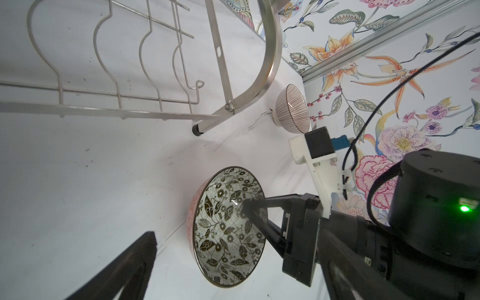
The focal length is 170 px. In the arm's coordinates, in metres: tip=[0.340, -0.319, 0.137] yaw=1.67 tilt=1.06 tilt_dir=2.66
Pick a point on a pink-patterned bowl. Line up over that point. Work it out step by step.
Pink-patterned bowl: at (227, 242)
Spot straight below the gripper: (149, 229)
Gap right in the image ≈ 0.097 m
Gap up in the image ≈ -0.020 m
Image right, in the arm's axes = (cos(yaw), sin(yaw)) = (cos(1.67), sin(1.67)) = (-0.099, 0.995)
Image up, in the arm's axes = (-sin(yaw), cos(yaw)) = (-0.995, -0.099)
Move = gap right · image right + gap up · image up = 0.097 · (-0.099, 0.995) + (-0.020) · (-0.995, -0.099) = (0.010, 0.098) m
Target = tip + move = (0.340, -0.319) + (0.010, 0.098) = (0.350, -0.221) m
Length of the move = √(0.010² + 0.098²) = 0.099 m
Lined up before the move (within 0.02 m)? 0.099 ≥ 0.02, so no
